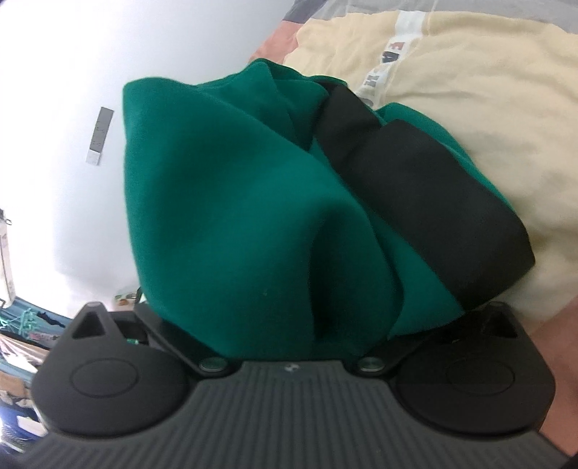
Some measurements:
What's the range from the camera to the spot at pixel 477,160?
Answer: 9.5 centimeters.
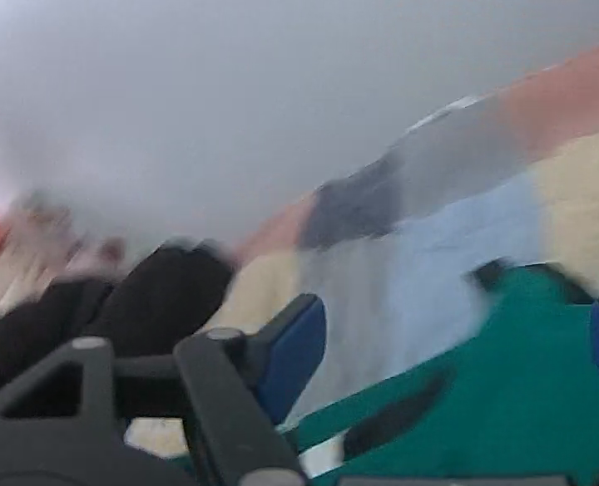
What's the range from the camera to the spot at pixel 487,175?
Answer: 60.4 centimeters.
